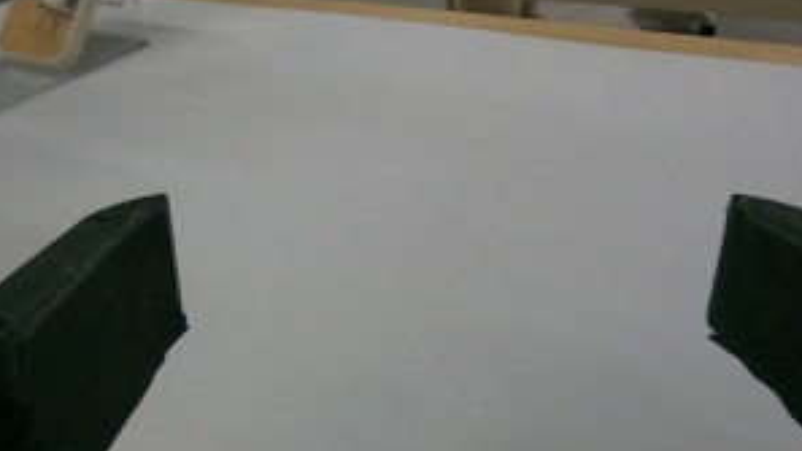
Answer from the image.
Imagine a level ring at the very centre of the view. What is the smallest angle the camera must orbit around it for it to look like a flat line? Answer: 38 degrees
